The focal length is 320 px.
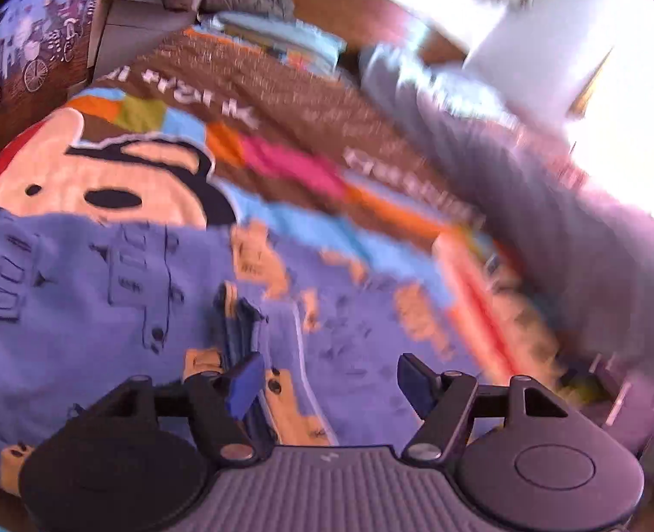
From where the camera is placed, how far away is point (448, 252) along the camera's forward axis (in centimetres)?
48.4

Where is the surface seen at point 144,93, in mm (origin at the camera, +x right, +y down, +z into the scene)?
(-251, -241, 342)

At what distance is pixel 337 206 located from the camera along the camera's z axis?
0.395m

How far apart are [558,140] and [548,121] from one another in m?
0.164

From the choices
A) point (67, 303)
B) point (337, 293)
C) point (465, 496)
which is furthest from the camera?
point (337, 293)

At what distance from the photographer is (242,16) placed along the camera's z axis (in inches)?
39.78

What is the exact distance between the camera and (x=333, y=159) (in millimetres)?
505

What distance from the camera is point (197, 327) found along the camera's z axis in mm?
174

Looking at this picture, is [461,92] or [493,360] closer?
[493,360]

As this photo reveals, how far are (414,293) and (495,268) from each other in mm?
326

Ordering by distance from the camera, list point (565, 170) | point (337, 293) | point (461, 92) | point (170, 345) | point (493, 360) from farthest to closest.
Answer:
1. point (461, 92)
2. point (565, 170)
3. point (493, 360)
4. point (337, 293)
5. point (170, 345)

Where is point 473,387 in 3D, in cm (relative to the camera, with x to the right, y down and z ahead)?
(4.5, 3.7, 8.6)

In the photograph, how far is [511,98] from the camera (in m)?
1.418

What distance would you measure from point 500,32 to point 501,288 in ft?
6.732

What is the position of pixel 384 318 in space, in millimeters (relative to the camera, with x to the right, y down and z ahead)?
(50, 46, 276)

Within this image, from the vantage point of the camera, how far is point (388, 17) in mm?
1407

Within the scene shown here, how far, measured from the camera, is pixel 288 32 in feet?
3.775

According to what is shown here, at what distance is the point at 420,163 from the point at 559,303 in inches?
19.29

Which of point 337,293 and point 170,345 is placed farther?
point 337,293

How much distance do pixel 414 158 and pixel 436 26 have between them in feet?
4.823

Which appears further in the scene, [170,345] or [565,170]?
[565,170]

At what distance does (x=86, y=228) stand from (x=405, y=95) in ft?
3.727

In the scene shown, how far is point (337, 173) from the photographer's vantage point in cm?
46.8
